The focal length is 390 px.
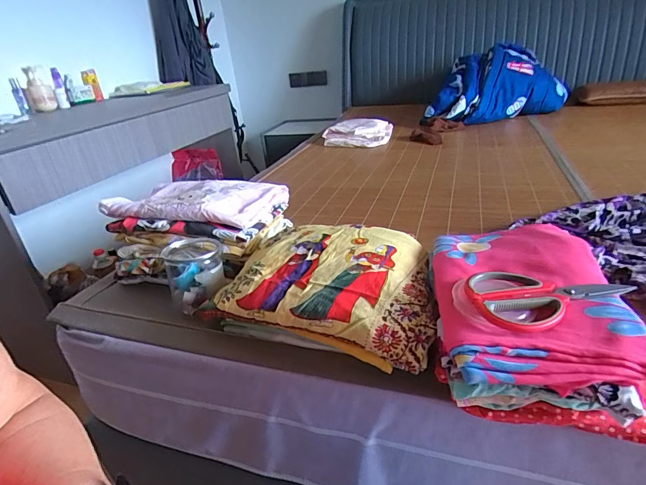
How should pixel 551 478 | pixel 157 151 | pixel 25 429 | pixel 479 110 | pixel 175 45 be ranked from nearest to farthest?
pixel 25 429, pixel 551 478, pixel 157 151, pixel 479 110, pixel 175 45

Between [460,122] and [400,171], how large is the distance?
69.5 cm

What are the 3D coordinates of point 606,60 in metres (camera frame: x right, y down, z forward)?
(1.580, -1.011, 2.181)

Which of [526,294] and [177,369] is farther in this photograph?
[177,369]

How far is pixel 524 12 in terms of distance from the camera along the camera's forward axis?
2025mm

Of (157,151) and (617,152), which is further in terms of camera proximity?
(157,151)

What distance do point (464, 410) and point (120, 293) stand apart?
0.590m

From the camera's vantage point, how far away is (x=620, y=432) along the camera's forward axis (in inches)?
14.79

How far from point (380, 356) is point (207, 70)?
2279 mm

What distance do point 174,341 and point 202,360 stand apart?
58mm

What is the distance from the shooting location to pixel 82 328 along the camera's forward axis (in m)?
0.625

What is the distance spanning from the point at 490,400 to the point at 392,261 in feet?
0.688

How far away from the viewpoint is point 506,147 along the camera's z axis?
137.0 cm

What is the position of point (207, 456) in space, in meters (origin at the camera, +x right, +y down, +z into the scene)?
(-0.184, 0.340, 0.624)

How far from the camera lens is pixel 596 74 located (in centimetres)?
219.5

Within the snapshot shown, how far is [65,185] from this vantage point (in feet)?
3.869

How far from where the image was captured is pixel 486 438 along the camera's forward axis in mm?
427

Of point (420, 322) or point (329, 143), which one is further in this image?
point (329, 143)

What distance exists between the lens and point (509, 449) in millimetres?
424

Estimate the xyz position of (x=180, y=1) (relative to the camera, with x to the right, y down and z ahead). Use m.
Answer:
(-0.808, -1.368, 2.222)

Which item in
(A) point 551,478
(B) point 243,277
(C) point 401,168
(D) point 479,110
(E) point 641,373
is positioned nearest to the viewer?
(E) point 641,373

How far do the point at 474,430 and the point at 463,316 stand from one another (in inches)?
5.05

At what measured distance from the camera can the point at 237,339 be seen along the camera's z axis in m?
0.551
